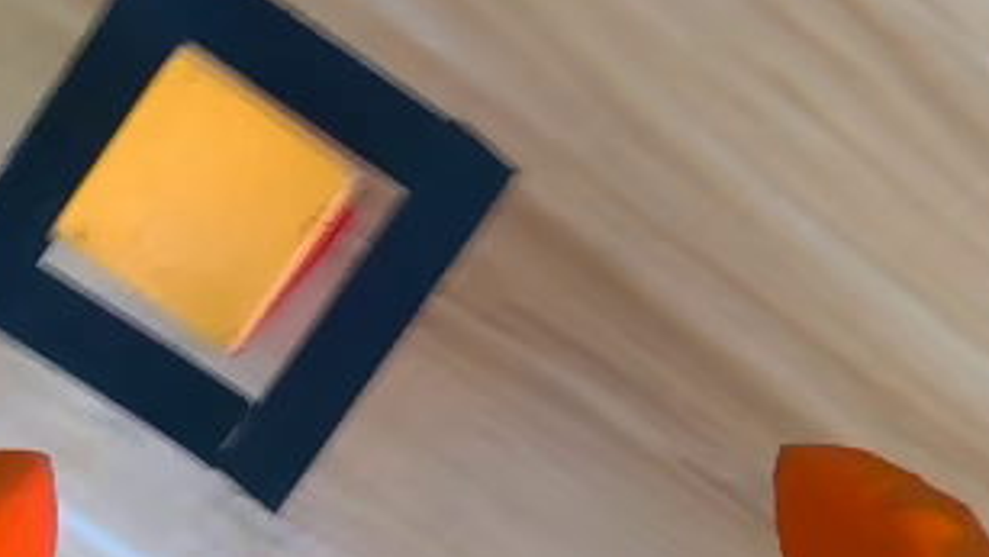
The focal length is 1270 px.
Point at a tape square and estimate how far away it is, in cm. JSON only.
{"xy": [384, 342], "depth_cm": 30.8}
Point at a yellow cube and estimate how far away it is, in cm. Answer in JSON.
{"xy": [201, 201], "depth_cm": 22.5}
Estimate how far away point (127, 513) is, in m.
0.312
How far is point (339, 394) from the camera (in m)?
0.310
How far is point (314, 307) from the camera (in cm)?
30.7
